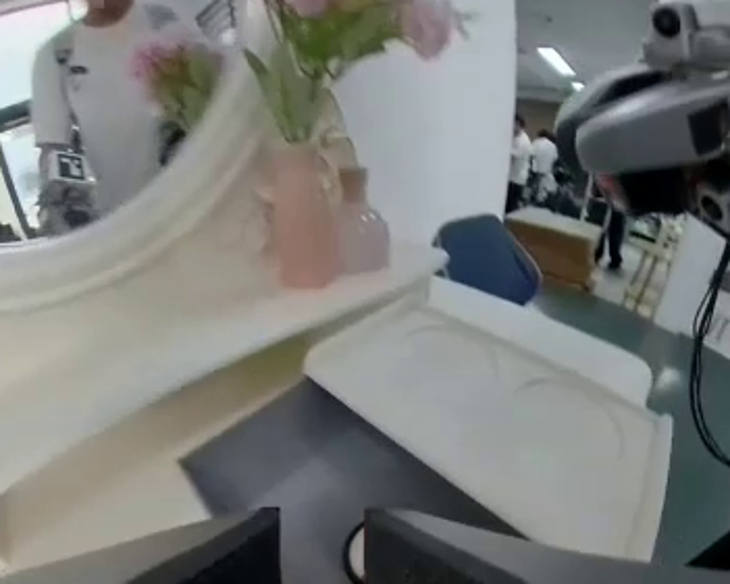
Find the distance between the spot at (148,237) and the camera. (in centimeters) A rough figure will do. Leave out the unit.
24
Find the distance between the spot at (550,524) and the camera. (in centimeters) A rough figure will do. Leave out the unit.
12
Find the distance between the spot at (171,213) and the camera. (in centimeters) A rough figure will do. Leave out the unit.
25
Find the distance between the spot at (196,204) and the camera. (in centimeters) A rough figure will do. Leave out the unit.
27
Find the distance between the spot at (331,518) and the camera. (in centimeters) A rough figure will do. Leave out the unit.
14
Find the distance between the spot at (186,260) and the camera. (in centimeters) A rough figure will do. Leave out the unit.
27
